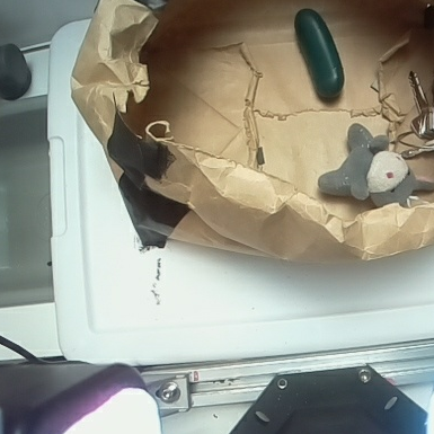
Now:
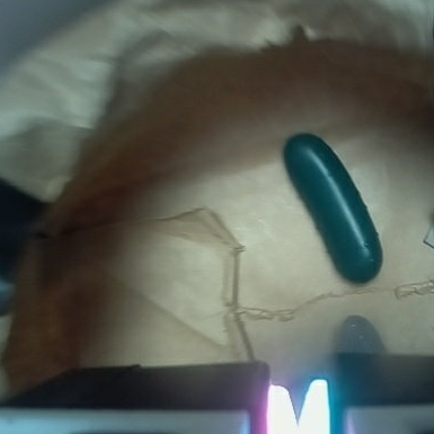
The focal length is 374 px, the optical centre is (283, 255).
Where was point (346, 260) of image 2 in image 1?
[322, 81]
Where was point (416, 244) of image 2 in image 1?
[366, 87]
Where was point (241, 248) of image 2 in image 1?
[261, 74]
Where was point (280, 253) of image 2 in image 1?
[283, 79]
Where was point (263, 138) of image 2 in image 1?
[283, 12]
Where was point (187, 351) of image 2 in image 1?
[218, 130]
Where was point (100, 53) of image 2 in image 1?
out of view
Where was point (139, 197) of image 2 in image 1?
[203, 36]
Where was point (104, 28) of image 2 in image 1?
out of view
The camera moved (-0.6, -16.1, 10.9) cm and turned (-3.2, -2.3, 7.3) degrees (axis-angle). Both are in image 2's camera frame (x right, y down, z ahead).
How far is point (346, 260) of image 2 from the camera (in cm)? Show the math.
In image 1: (322, 81)
Lens distortion: small
Without the rotation = (322, 81) rotated by (3.2, 2.3, -7.3) degrees = (314, 50)
Parallax in y = 50 - 260 = -210 px
Pixels from centre = 50 - 255 = -205 px
Depth = (focal length * move down - pixels from centre * move ahead) / parallax = (374 * (-16.1) - (-205) * 10.9) / (-210) = (-6021.4 - (-2234.5)) / (-210) = -3786.9 / (-210) = 18.0 cm
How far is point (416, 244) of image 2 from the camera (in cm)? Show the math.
In image 1: (366, 87)
Lens distortion: small
Without the rotation = (366, 87) rotated by (3.2, 2.3, -7.3) degrees = (360, 49)
Parallax in y = 49 - 244 = -195 px
Pixels from centre = 49 - 255 = -206 px
Depth = (focal length * move down - pixels from centre * move ahead) / parallax = (374 * (-16.1) - (-206) * 10.9) / (-195) = (-6021.4 - (-2245.4)) / (-195) = -3776 / (-195) = 19.4 cm
